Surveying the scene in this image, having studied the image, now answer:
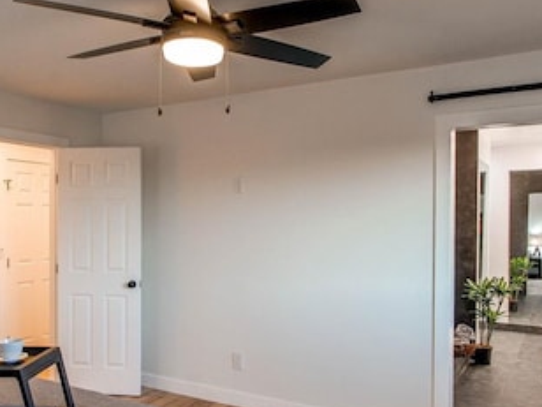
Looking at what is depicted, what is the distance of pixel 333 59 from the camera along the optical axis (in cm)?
325

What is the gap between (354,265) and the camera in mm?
3678

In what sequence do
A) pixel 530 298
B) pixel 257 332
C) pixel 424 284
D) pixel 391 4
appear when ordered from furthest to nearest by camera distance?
pixel 530 298 > pixel 257 332 > pixel 424 284 > pixel 391 4

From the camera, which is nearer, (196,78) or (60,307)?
(196,78)

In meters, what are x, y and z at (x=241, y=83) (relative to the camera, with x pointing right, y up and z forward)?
(-0.21, 0.84, 3.81)

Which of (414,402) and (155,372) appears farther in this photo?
(155,372)

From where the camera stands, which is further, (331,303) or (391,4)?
(331,303)

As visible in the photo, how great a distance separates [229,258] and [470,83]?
2.09 meters

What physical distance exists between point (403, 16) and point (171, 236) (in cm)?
263

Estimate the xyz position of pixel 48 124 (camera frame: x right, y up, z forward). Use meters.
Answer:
(-1.79, 0.63, 4.28)

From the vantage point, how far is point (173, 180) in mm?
4449

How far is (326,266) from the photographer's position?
3781 millimetres

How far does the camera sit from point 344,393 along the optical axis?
3699 millimetres

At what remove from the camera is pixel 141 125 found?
460 centimetres

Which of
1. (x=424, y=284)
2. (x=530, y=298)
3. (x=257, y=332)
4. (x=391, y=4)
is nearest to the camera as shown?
(x=391, y=4)

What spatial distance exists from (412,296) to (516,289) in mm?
3765

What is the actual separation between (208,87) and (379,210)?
4.87 feet

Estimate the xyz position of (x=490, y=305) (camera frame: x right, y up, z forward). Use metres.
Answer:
(2.17, -1.02, 5.46)

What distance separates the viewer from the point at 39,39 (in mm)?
2826

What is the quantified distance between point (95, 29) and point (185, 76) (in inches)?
38.8

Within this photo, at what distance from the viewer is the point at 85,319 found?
14.2 ft

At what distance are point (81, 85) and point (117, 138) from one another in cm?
99

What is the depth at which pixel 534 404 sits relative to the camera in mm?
4212
